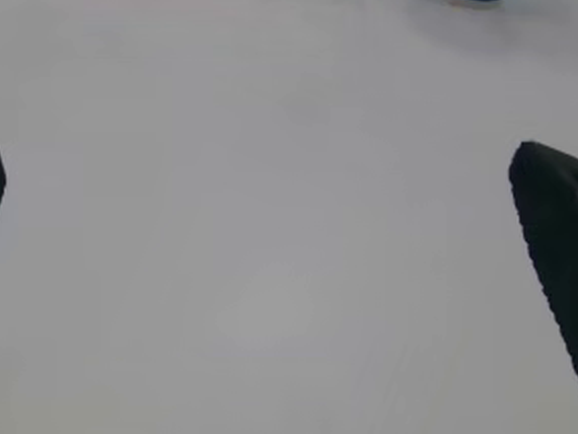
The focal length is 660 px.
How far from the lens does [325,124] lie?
1.217 feet

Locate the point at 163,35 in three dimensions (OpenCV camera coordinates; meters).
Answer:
(-0.079, -0.114, 0.402)

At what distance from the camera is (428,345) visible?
0.283m

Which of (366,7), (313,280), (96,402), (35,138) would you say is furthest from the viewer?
(366,7)

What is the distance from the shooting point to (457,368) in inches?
10.95

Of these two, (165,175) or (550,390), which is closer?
(550,390)

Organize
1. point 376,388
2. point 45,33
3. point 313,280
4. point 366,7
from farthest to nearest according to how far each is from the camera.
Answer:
1. point 366,7
2. point 45,33
3. point 313,280
4. point 376,388

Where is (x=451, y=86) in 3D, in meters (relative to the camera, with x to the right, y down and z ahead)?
(0.100, -0.082, 0.422)

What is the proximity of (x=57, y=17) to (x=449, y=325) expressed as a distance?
0.291m

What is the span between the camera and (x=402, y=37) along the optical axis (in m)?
0.454

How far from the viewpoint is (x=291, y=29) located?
1.424 feet

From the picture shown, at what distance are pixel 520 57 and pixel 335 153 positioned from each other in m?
0.187

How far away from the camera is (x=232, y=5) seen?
44.3cm

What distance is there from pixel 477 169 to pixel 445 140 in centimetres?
2.5

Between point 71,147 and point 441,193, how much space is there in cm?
19.0

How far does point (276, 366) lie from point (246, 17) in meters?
0.260

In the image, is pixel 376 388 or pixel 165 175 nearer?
pixel 376 388

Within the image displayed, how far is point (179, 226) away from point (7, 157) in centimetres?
9.2

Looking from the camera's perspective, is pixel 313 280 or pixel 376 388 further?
pixel 313 280

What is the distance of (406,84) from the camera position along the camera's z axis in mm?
415

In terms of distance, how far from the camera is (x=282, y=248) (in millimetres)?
301

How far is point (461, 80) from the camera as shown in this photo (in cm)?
43.0

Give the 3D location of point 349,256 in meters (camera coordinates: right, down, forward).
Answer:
(0.027, 0.018, 0.307)
